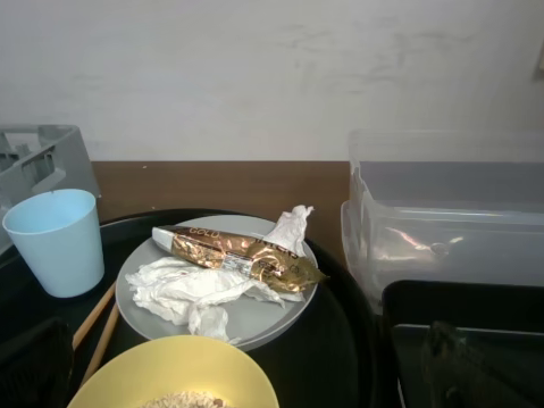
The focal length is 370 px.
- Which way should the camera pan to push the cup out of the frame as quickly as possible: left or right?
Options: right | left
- right
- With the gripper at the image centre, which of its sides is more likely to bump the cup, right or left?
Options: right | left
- left
